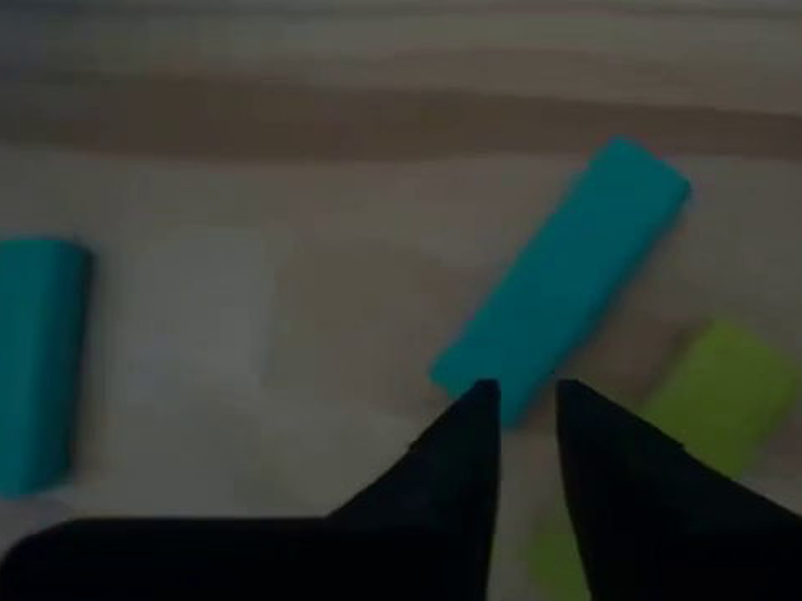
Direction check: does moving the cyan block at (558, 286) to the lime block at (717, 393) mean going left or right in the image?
right
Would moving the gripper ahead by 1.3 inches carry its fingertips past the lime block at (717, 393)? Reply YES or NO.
YES
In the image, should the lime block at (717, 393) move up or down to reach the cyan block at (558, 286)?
up
